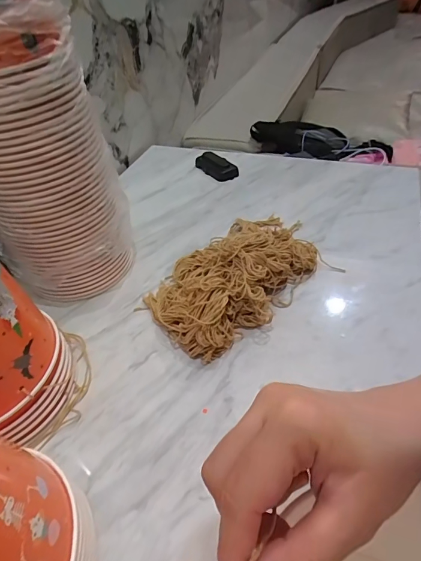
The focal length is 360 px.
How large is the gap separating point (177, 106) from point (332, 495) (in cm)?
105.2

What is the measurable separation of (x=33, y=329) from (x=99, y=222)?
0.169m

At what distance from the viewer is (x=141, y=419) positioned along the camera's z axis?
394 millimetres

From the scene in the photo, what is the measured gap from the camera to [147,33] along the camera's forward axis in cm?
82.1

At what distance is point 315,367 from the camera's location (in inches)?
16.91

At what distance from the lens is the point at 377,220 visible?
607mm

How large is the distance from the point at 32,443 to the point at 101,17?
73.7 centimetres

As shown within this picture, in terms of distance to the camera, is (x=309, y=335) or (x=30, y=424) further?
(x=309, y=335)

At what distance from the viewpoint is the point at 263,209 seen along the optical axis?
65.3cm

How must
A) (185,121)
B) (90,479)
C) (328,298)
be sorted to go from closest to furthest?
(90,479) → (328,298) → (185,121)

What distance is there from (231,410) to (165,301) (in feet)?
0.535

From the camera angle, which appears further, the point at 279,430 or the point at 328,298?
the point at 328,298

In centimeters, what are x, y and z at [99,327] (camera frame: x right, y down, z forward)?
(-15.0, 6.4, 48.8)

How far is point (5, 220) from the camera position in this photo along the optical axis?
1.409 feet

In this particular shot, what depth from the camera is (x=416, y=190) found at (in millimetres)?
656

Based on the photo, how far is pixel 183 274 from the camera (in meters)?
0.507

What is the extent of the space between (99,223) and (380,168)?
568 mm

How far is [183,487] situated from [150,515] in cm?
3.6

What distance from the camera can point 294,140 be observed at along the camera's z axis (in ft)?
3.235

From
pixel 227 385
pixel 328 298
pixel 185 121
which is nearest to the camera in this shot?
pixel 227 385

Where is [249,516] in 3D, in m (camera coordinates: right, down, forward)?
(0.017, 0.103, 0.160)

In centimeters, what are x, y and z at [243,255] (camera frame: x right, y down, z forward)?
(4.2, -3.3, 46.4)

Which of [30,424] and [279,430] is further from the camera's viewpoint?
[30,424]
